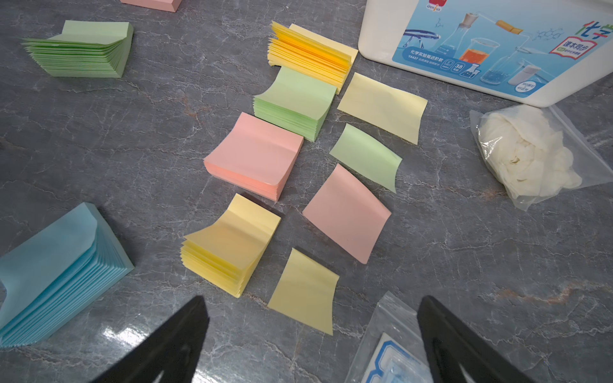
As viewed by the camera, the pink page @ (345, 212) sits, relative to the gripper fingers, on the right.
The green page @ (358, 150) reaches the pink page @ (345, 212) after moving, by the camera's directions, 0.8 inches left, 2.5 inches down and 1.1 inches back.
